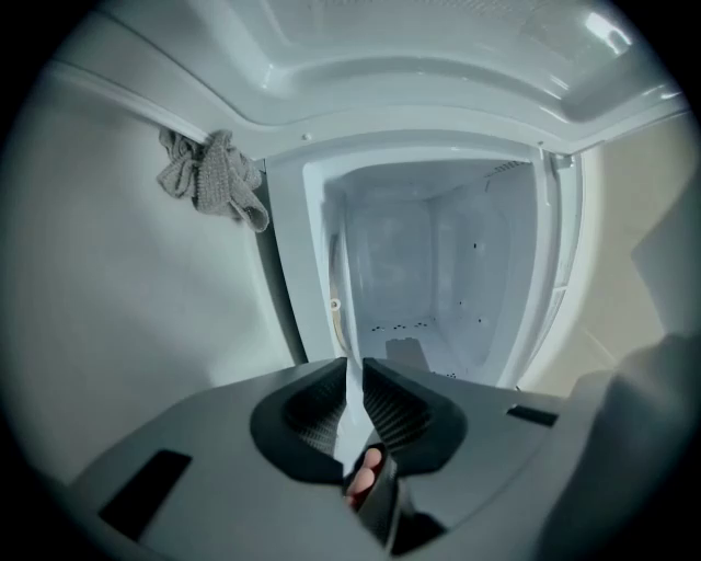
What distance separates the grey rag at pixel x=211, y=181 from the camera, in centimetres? That's 5.4 centimetres.
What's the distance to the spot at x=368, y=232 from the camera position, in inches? I'd estimate 13.5 inches.
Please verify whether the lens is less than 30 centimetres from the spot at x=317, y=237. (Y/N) Y
